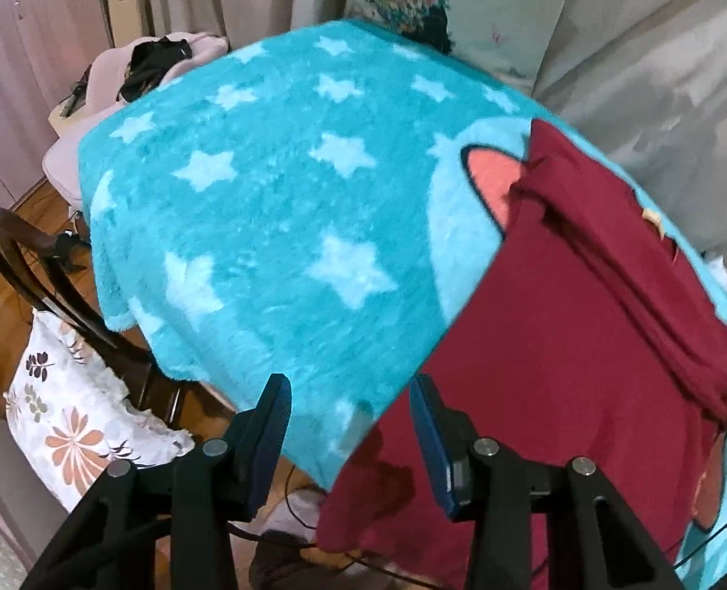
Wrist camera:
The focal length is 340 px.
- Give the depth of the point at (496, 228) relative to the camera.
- Around 25.4 centimeters.
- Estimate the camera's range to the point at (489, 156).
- I'd say 29.6 centimeters.
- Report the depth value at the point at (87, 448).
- About 40.0 centimeters from the camera.
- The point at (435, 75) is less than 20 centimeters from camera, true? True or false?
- false
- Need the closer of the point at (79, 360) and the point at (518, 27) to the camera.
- Should be the point at (518, 27).
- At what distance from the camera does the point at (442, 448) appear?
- Close to 7.9 centimeters.
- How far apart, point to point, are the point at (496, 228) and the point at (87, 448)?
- Approximately 69.9 centimeters.
